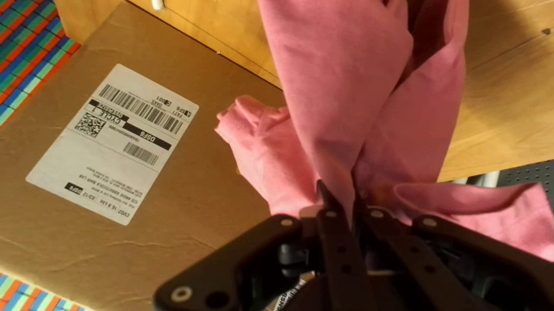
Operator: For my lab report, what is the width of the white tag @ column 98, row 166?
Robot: I'd estimate 10.1 centimeters.
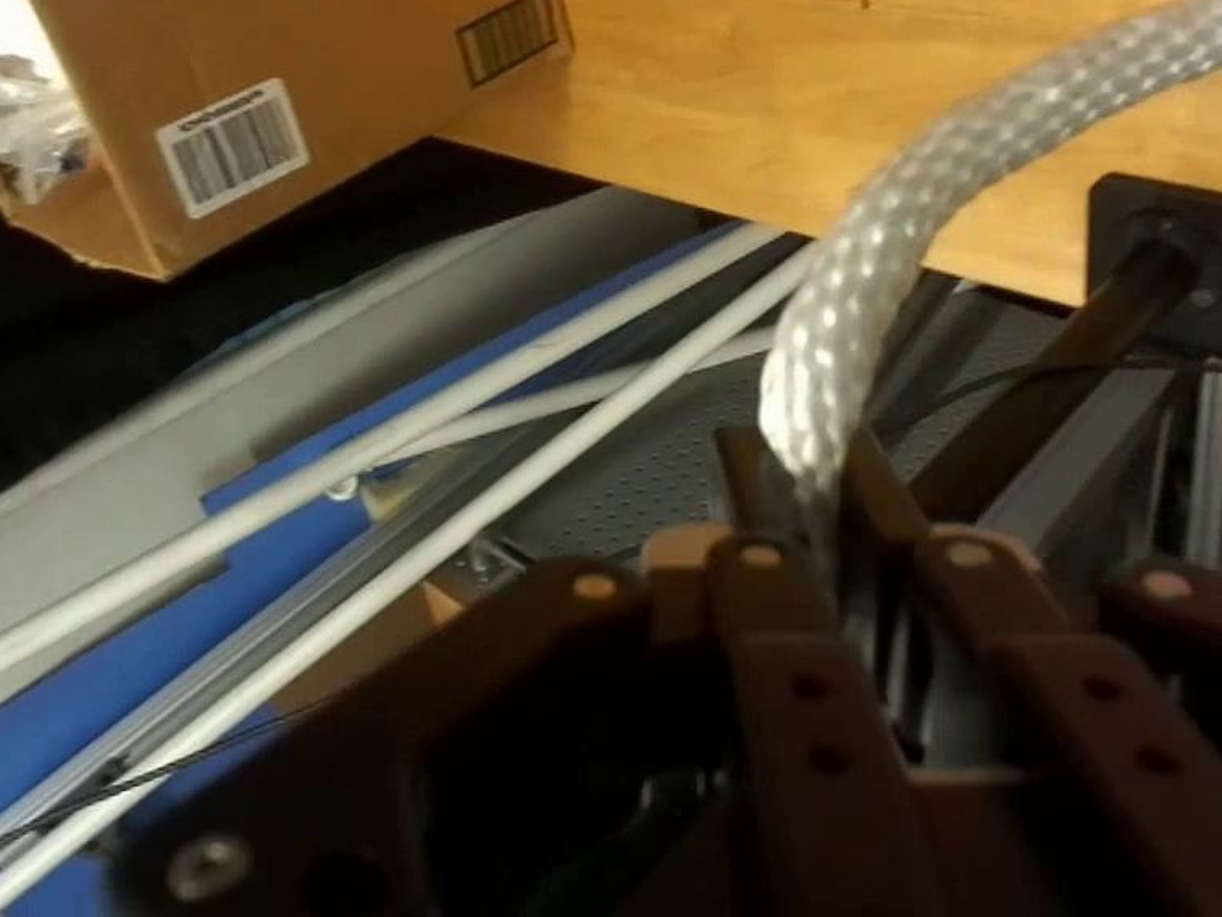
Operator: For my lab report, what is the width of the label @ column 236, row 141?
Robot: I'd estimate 4.8 centimeters.
